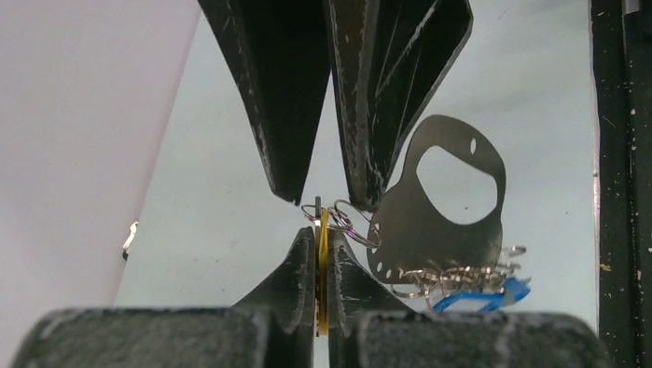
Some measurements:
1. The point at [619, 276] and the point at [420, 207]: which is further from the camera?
The point at [420, 207]
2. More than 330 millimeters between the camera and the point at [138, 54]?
Yep
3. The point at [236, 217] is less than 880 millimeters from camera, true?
Yep
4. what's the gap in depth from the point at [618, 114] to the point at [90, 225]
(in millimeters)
About 338 millimeters
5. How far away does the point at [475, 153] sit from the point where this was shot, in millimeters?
About 405 millimeters
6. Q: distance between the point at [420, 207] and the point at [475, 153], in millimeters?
About 78 millimeters
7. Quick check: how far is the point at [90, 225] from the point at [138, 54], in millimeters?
About 332 millimeters
